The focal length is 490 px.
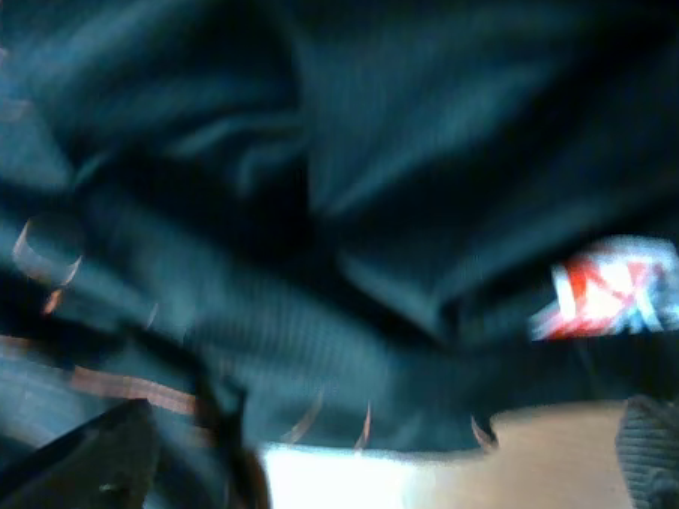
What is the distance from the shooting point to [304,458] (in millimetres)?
197

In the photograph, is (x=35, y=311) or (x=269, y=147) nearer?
(x=269, y=147)

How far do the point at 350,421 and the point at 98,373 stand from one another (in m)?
0.081

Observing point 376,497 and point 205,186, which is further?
point 376,497

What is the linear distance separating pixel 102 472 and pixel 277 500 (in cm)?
15.2

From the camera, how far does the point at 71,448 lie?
0.076 meters

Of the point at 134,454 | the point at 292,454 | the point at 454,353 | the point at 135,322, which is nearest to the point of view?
the point at 134,454

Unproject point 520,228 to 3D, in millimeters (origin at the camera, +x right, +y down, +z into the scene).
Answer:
(38, -5, 100)

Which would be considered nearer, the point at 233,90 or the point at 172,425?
the point at 233,90

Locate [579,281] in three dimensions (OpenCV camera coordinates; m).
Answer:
(0.051, 0.006, 0.100)

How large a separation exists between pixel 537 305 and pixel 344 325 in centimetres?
4.4

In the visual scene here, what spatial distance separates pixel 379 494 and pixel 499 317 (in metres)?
0.129

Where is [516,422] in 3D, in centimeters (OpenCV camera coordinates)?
(6.3, 6.0, 16.8)

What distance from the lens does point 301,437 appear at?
0.183 meters

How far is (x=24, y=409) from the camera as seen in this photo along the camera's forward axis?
0.146 meters

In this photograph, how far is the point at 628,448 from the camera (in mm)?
88

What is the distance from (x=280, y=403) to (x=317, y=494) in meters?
0.063

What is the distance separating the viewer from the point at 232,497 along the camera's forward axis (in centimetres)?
17.9

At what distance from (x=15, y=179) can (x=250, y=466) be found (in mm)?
140

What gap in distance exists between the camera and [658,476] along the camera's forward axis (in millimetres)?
78

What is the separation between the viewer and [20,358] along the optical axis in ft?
0.459

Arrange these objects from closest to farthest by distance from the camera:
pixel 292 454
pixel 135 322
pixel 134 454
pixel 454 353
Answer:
1. pixel 134 454
2. pixel 454 353
3. pixel 135 322
4. pixel 292 454

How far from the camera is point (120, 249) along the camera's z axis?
0.404 ft
